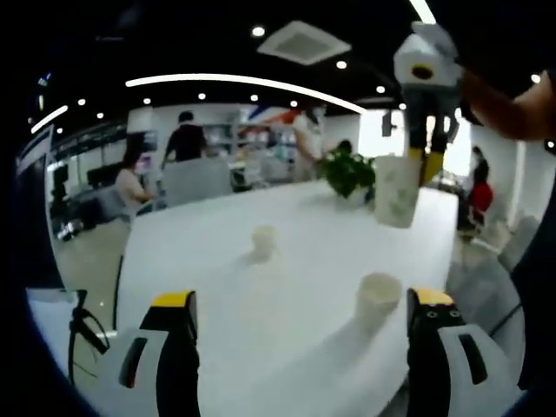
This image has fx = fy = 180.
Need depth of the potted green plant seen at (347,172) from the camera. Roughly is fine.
Around 836 mm

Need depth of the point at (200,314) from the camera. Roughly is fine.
Around 299 mm

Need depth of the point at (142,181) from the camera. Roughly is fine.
Around 2140 mm

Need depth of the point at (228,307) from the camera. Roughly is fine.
Around 329 mm

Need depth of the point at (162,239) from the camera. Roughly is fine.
Around 570 mm

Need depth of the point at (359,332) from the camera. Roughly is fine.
Around 277 mm

